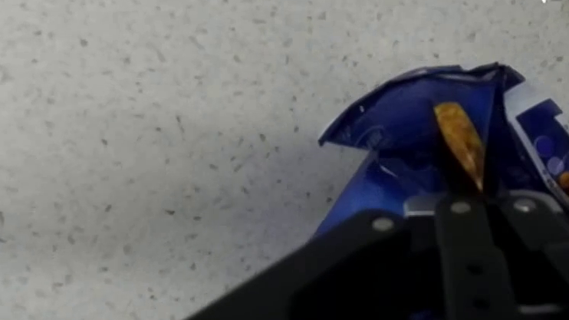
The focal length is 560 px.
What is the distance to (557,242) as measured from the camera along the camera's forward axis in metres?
0.105

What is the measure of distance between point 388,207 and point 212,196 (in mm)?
79

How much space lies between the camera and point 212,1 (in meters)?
0.186

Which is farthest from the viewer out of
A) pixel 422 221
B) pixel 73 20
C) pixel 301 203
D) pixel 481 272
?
pixel 301 203

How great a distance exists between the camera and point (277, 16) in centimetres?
18.8

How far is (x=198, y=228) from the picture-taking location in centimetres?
21.2

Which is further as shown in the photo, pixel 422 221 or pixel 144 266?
pixel 144 266

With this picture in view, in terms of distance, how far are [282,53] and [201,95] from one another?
0.102ft

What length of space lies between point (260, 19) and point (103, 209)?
8.7 cm

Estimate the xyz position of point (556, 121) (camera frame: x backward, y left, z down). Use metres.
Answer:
(-0.151, -0.077, -0.011)

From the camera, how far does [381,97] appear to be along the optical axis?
0.160m

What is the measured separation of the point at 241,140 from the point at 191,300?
0.065 metres

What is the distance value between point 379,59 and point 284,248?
0.261 ft

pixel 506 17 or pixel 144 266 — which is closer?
pixel 506 17

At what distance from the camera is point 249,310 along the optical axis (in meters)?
0.098

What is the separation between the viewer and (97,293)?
218mm

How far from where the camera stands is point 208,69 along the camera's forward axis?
0.634ft

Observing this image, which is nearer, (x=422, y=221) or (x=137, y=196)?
(x=422, y=221)

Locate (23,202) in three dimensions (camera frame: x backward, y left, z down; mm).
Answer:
(-206, 88, 14)

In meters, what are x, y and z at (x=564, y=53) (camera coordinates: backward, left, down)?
(-0.197, -0.104, -0.040)

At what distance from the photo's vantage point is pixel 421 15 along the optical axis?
190mm

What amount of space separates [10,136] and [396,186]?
0.129 m

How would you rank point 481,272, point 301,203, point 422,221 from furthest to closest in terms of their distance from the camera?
point 301,203 → point 422,221 → point 481,272
